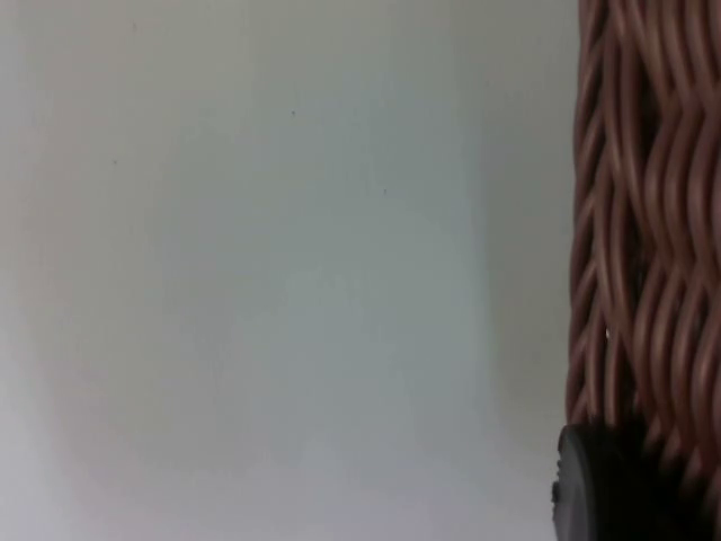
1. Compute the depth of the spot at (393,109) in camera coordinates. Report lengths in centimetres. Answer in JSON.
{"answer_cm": 25.1}
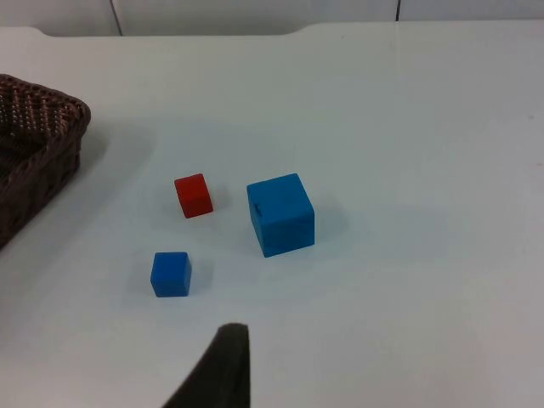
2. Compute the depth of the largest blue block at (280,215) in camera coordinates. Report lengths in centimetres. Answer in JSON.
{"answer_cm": 44.0}
